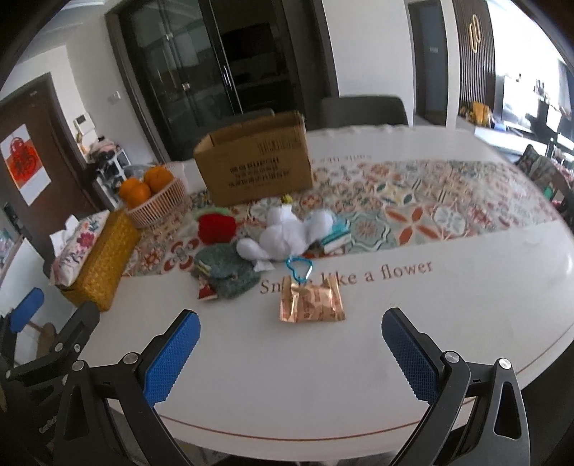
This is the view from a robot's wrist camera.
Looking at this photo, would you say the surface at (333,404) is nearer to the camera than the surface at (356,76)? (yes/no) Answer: yes
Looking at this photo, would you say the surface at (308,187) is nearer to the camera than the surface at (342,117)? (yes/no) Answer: yes
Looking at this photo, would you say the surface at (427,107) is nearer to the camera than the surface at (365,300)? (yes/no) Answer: no
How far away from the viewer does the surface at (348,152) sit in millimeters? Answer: I'd estimate 585 millimetres.
